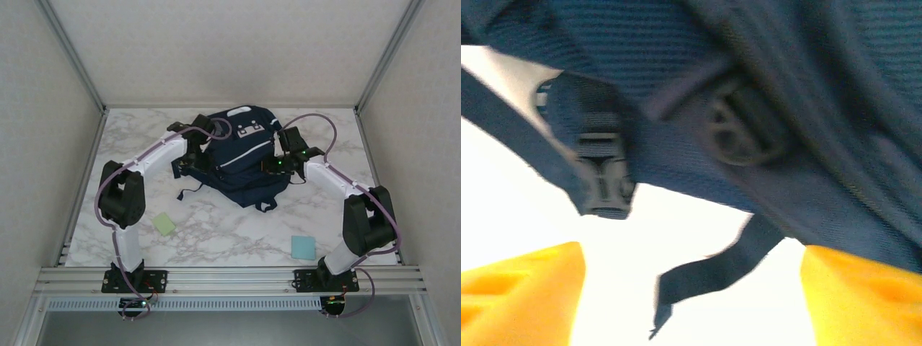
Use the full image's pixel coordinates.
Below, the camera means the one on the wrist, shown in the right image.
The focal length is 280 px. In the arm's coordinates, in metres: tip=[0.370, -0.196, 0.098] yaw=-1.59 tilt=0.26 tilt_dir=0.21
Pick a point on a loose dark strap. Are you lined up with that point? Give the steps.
Loose dark strap: pixel (723, 269)
Going straight down, the gripper lands at: (703, 200)
Gap right in the image: about 0.014 m
Gap up in the image: about -0.042 m
Image right, in the arm's axes = (cos(yaw), sin(yaw)) = (cos(-1.59), sin(-1.59)) = (-0.019, -1.000)
Image up, in the arm's axes = (-sin(yaw), cos(yaw)) = (1.000, -0.019)
Move = gap right * image right + gap up * image up = 0.014 * (-0.019, -1.000) + (-0.042) * (1.000, -0.019) = (-0.042, -0.013) m
Target = tip + move = (0.370, -0.196) + (-0.042, -0.013) = (0.328, -0.209) m
Distance to move = sqrt((-0.042)^2 + (-0.013)^2) = 0.044 m
Lined up (within 0.02 m)? 0.044 >= 0.02, so no
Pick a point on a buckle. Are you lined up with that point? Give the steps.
Buckle: pixel (606, 180)
Going straight down, the gripper lands at: (703, 200)
Gap right in the image: about -0.048 m
Gap up in the image: about 0.020 m
Image right, in the arm's axes = (cos(yaw), sin(yaw)) = (cos(-1.59), sin(-1.59)) = (-0.019, -1.000)
Image up, in the arm's axes = (-sin(yaw), cos(yaw)) = (1.000, -0.019)
Move = gap right * image right + gap up * image up = -0.048 * (-0.019, -1.000) + 0.020 * (1.000, -0.019) = (0.021, 0.048) m
Target = tip + move = (0.370, -0.196) + (0.021, 0.048) = (0.391, -0.148) m
Distance to move = sqrt(0.021^2 + 0.048^2) = 0.052 m
Lined up (within 0.02 m)? 0.052 >= 0.02, so no
